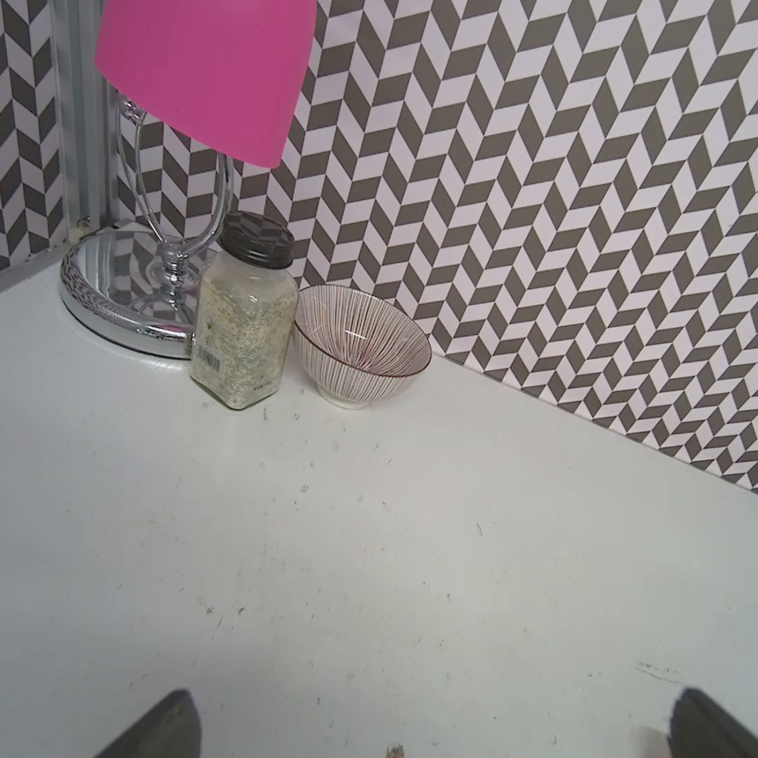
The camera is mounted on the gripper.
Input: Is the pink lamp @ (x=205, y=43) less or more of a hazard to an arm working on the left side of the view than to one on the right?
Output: more
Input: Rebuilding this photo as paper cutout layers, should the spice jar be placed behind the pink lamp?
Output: yes
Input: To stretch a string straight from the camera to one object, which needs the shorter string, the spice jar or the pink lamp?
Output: the pink lamp
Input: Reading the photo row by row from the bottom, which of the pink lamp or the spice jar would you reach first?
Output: the spice jar
